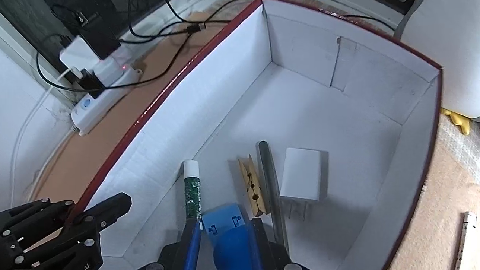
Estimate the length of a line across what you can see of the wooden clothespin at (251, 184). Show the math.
Real size ≈ 6.0 cm
Edges: (245, 158), (260, 216)
Size in the image = √((260 − 245)² + (216 − 158)²) = 60 px
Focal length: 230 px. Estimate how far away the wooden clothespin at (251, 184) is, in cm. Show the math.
Distance = focal length × real size / size in the image = 230 × 6.0 / 60 = 23.0 cm
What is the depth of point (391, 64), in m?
0.154
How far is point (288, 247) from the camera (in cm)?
19.3
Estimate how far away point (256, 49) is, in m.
0.229
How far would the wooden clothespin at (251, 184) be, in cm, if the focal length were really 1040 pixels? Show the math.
Distance = focal length × real size / size in the image = 1040 × 6.0 / 60 = 104.0 cm
